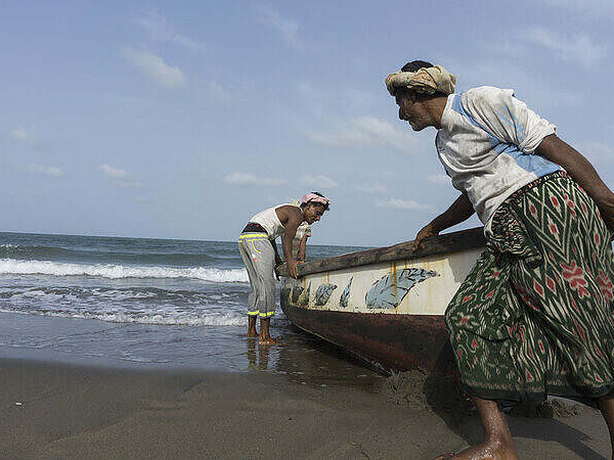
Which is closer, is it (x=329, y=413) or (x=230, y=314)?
(x=329, y=413)

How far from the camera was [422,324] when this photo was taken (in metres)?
2.84

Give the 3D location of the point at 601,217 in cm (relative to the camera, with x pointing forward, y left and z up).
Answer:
(178, -112, 5)

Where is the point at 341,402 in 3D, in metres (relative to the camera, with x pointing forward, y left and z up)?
(2.96, -0.22, -1.09)

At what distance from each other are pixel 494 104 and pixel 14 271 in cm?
1719

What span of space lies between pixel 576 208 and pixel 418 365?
5.05ft

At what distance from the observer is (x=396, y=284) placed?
3.09 meters

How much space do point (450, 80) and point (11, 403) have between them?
2.98 m

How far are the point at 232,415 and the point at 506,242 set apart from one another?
1.76 m

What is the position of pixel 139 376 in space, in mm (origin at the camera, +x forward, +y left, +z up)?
(3425, 1218, -1070)

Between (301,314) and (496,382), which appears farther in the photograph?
(301,314)

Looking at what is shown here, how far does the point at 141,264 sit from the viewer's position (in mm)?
20127

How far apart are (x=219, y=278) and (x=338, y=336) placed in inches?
466

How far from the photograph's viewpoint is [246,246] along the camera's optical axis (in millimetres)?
5393

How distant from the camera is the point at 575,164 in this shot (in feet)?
5.86

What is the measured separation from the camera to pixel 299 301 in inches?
193

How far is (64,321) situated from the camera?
235 inches

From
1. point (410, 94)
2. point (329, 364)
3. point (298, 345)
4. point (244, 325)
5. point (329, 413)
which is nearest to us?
point (410, 94)

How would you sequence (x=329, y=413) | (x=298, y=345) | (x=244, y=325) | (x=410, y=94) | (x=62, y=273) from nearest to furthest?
1. (x=410, y=94)
2. (x=329, y=413)
3. (x=298, y=345)
4. (x=244, y=325)
5. (x=62, y=273)

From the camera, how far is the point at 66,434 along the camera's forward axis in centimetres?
231

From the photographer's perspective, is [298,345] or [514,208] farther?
[298,345]

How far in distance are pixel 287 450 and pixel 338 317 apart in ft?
5.94

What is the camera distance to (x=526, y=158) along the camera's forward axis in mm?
1827
